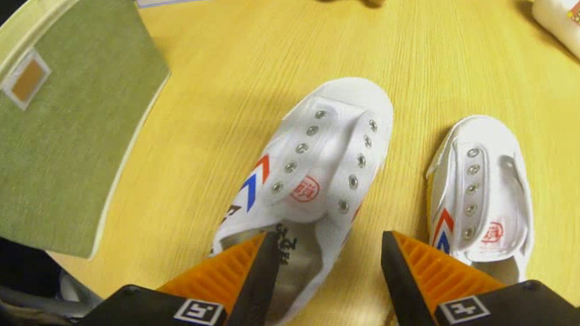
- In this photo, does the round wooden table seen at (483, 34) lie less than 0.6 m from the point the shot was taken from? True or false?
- true
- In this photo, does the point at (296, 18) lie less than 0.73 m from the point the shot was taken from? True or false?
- true
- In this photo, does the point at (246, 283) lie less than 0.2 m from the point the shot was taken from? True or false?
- true
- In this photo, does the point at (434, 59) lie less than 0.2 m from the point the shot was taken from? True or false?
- false
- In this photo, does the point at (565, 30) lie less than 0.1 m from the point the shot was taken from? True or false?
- false
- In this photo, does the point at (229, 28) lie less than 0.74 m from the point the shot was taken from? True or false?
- true
